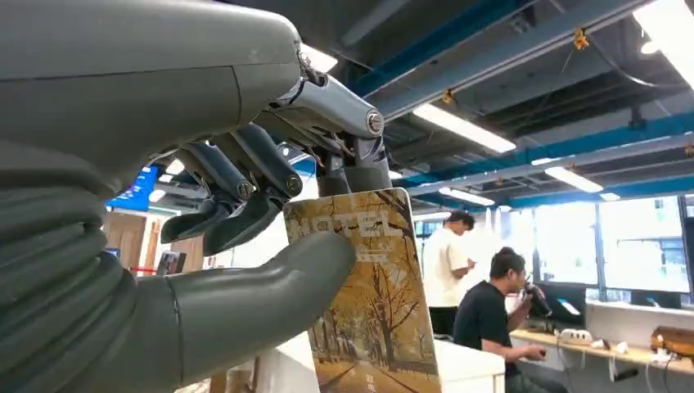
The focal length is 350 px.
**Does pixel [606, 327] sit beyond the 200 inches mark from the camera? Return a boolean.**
false

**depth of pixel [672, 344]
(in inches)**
It's 67.9 inches away.

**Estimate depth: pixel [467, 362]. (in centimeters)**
37.8 centimeters.

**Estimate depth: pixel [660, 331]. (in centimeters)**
The camera is 179.7 centimeters from pixel [660, 331].

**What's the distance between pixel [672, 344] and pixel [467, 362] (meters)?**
It comes to 2.059 meters.

